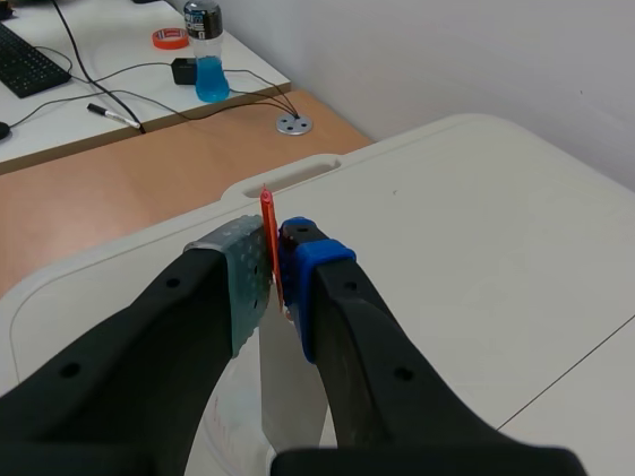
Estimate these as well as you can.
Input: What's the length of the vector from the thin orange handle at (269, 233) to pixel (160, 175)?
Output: 69.9 cm
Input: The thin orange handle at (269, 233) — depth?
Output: 12.5 cm
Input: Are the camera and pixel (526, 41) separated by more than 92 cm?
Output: no
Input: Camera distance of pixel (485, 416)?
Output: 27.6 cm
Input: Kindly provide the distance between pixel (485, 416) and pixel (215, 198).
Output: 56.1 cm
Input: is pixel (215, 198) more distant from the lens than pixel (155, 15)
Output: no
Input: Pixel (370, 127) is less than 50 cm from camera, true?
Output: no
